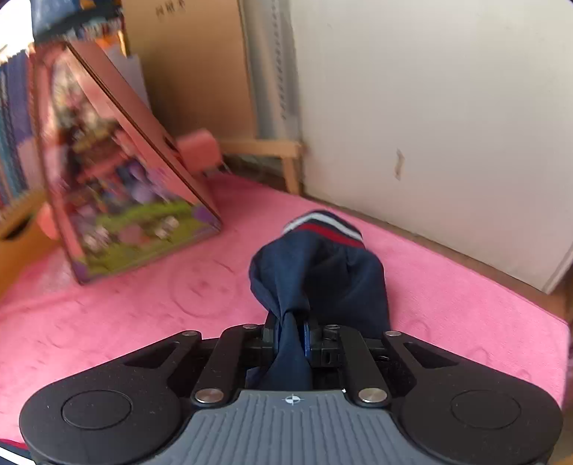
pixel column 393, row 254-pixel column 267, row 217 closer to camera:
pixel column 393, row 254
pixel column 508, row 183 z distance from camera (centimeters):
17.9
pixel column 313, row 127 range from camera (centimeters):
27.0
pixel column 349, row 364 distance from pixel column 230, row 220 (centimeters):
18.4
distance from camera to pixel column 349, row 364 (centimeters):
6.7
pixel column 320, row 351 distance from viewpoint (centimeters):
8.9
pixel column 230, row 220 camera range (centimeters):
23.3
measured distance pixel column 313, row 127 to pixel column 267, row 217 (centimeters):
11.3
